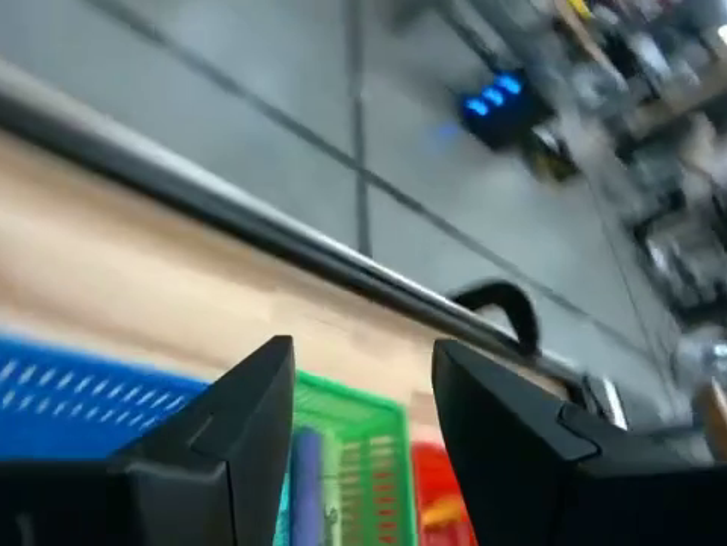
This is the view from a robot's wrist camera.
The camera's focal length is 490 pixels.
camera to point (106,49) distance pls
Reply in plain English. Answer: Point (106,49) sits 4.6 ft from the camera.
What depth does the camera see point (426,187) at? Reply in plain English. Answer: Point (426,187) sits 8.5 ft from the camera.
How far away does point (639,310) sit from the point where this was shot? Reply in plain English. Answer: The estimated depth of point (639,310) from the camera is 13.2 ft.
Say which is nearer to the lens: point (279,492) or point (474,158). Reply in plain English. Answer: Comparing point (279,492) and point (474,158), the smaller distance from the camera belongs to point (279,492).
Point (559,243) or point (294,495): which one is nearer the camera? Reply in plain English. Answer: Of point (559,243) and point (294,495), nearest the camera position is point (294,495).
